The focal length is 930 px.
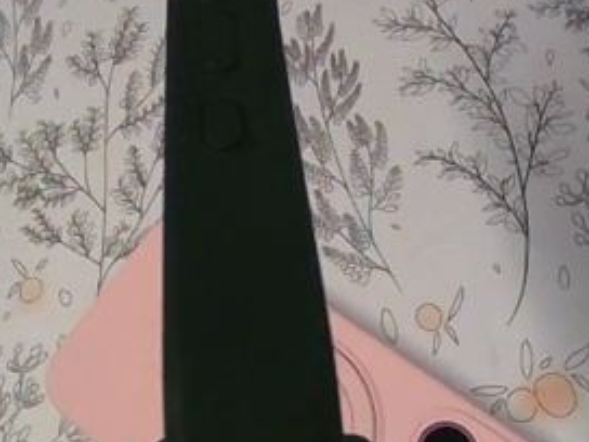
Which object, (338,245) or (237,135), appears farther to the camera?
(338,245)

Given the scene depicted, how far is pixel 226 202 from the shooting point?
0.075m

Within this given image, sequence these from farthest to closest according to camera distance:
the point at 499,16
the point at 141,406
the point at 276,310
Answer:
the point at 499,16 → the point at 141,406 → the point at 276,310

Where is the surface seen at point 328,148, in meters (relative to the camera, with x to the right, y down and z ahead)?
(0.011, -0.025, 0.317)

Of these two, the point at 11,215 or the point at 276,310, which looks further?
the point at 11,215

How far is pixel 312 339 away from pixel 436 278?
23.0 centimetres

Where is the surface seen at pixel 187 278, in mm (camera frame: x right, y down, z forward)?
(-8, 4, 70)

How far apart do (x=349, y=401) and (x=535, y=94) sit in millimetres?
119

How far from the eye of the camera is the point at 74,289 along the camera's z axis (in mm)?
318

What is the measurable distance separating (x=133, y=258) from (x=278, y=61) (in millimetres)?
226

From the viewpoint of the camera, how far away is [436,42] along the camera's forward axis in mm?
323

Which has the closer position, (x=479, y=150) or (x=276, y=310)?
(x=276, y=310)

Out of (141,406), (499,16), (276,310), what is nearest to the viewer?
(276,310)

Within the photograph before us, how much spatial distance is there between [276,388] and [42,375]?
0.857 feet

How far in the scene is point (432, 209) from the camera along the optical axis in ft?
0.989

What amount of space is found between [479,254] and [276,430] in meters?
0.238

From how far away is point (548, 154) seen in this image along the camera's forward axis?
30.0 centimetres

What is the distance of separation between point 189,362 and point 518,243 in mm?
239

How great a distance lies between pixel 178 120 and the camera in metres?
0.082

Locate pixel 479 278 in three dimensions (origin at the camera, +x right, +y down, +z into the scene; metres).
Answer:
(0.057, 0.017, 0.290)

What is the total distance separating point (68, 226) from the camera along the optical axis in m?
0.327

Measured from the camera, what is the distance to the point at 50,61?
0.356m

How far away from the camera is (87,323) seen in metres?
0.302
